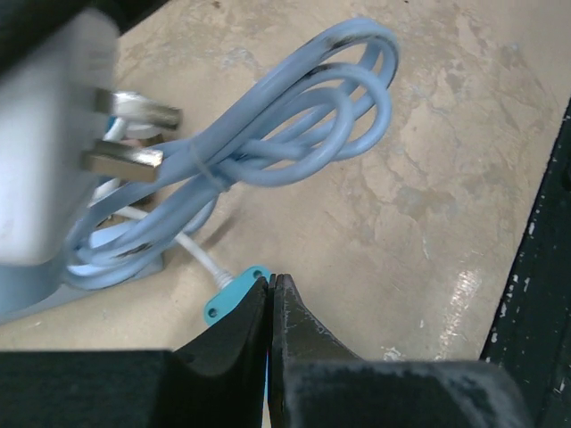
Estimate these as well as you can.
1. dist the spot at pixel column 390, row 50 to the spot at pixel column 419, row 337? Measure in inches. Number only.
7.4
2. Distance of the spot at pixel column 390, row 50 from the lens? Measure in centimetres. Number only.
15.3
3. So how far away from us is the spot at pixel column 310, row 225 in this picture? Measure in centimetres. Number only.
28.9
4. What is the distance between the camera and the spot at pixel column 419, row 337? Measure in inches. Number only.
10.1
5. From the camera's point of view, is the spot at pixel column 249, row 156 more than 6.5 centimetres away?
yes
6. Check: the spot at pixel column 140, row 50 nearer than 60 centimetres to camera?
yes
